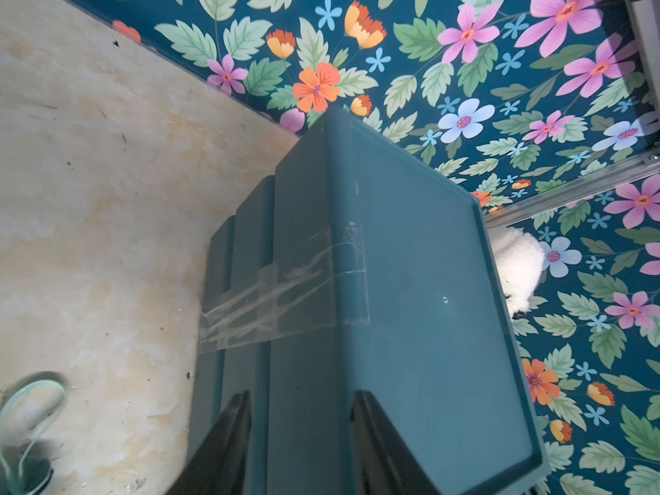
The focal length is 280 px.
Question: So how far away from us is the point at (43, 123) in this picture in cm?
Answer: 24.8

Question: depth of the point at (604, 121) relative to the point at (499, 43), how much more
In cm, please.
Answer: 12.4

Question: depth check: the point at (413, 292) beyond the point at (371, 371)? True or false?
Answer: true

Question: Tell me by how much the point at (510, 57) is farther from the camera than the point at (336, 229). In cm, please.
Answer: 29.2

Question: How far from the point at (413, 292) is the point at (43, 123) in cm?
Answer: 36.6

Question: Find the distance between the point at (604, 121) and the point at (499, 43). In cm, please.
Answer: 28.1

